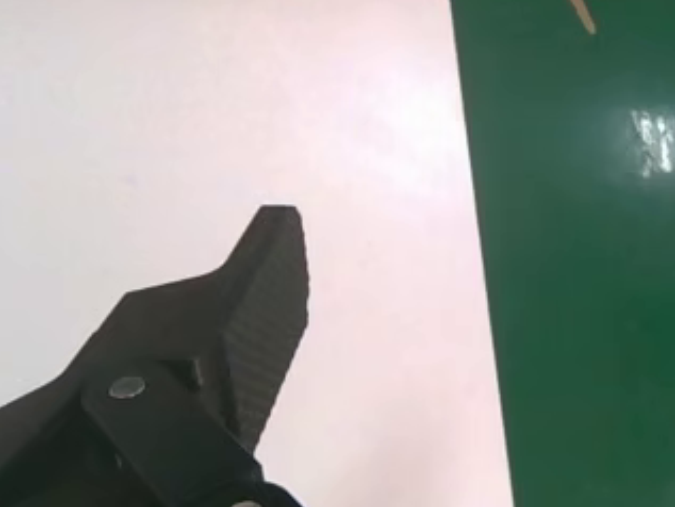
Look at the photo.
What's the camera's distance to pixel (111, 128)? Answer in inches.
Somewhere near 11.2 inches.
8 inches: is pixel (350, 337) farther than that from the camera? Return a boolean.
true
How far from pixel (147, 237) is pixel (111, 128)? Answer in inches.
Close to 1.3 inches.
What's the camera's distance to pixel (367, 35)? Answer in inches.
Its depth is about 12.7 inches.
What's the camera's distance to pixel (405, 118)? Answer in inches.
Somewhere near 12.9 inches.
depth from camera for pixel (213, 7)
Answer in inches.
It's roughly 11.8 inches from the lens.
